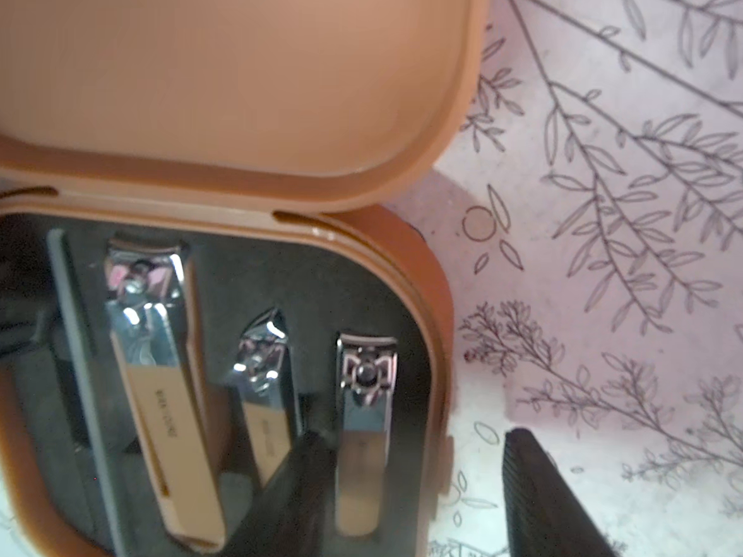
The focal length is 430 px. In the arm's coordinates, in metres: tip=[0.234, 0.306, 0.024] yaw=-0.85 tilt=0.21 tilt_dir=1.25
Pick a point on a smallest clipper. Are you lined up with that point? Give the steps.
Smallest clipper: at (364, 418)
Spot straight below the gripper: (416, 455)
Error right in the image ≈ -0.011 m
Error up in the image ≈ 0.010 m
Image right, in the arm's axes = (cos(yaw), sin(yaw)) = (cos(-0.85), sin(-0.85)) = (0.660, -0.751)
Image up, in the arm's axes = (-sin(yaw), cos(yaw)) = (0.751, 0.660)
Move = error right · image right + error up · image up = -0.011 · (0.660, -0.751) + 0.010 · (0.751, 0.660) = (0.000, 0.015) m
New position = tip + move = (0.234, 0.306) + (0.000, 0.015) = (0.234, 0.321) m
Length of the move = √(0.000² + 0.015²) = 0.015 m
Lined up (within 0.02 m)? 0.015 < 0.02, so yes
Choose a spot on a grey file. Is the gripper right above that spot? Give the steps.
Grey file: at (88, 403)
Spot straight below the gripper: (416, 455)
Error right in the image ≈ -0.078 m
Error up in the image ≈ 0.008 m
Image right, in the arm's axes = (cos(yaw), sin(yaw)) = (cos(-0.85), sin(-0.85)) = (0.660, -0.751)
Image up, in the arm's axes = (-sin(yaw), cos(yaw)) = (0.751, 0.660)
Move = error right · image right + error up · image up = -0.078 · (0.660, -0.751) + 0.008 · (0.751, 0.660) = (-0.045, 0.064) m
New position = tip + move = (0.234, 0.306) + (-0.045, 0.064) = (0.189, 0.370) m
Length of the move = √((-0.045)² + 0.064²) = 0.078 m
Lined up (within 0.02 m)? 0.078 ≥ 0.02, so no
